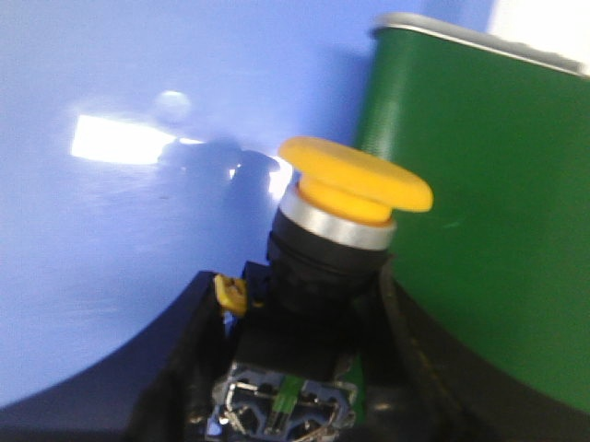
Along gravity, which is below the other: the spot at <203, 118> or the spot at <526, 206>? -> spot at <203, 118>
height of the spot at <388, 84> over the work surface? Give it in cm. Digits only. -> 6.1
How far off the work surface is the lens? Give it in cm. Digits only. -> 22.1
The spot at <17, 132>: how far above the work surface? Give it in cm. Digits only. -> 0.0
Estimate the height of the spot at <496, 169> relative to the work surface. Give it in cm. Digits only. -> 6.5
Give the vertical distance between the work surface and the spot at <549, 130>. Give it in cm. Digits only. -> 6.5
